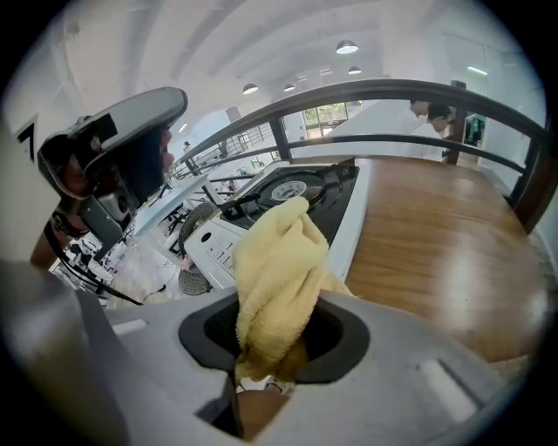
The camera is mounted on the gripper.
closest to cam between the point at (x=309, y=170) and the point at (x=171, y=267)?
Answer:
Closer: the point at (x=309, y=170)
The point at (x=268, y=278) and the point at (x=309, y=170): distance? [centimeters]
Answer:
My estimate is 26 centimeters.
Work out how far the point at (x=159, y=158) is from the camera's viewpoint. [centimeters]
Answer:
Its depth is about 10 centimeters.
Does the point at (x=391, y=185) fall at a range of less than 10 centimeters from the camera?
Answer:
No.
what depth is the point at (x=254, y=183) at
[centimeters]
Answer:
33 centimeters.
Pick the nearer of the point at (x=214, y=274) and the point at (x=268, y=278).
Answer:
the point at (x=268, y=278)
